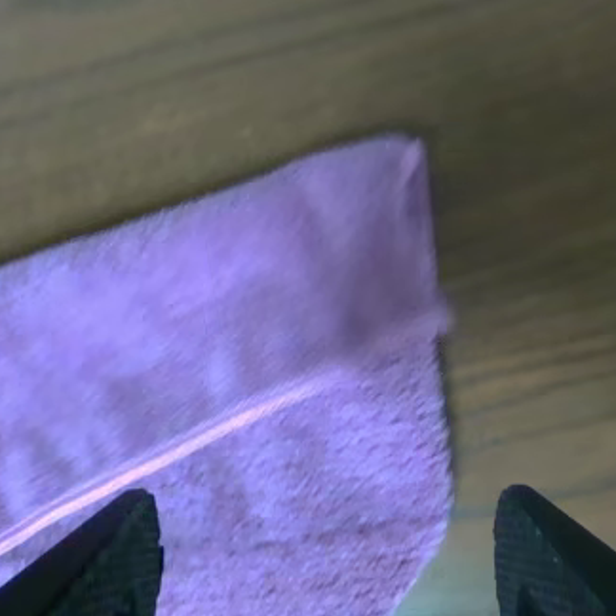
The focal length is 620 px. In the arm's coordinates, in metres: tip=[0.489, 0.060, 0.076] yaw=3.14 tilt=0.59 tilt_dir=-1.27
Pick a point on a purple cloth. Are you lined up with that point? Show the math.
Purple cloth: at (187, 358)
Spot straight below the gripper: (377, 469)
Error right in the picture: about -0.058 m
Error up in the picture: about 0.032 m
Picture right, in the arm's axes = (cos(yaw), sin(yaw)) = (cos(3.14), sin(3.14)) = (-1.000, 0.002)
Picture up, in the arm's axes = (-sin(yaw), cos(yaw)) = (-0.002, -1.000)
Move = error right * picture right + error up * picture up = -0.058 * (-1.000, 0.002) + 0.032 * (-0.002, -1.000) = (0.058, -0.032) m
Target = tip + move = (0.489, 0.060) + (0.058, -0.032) = (0.547, 0.028) m
Length of the move = sqrt(0.058^2 + (-0.032)^2) = 0.066 m
Lined up (within 0.02 m)? 0.066 >= 0.02, so no
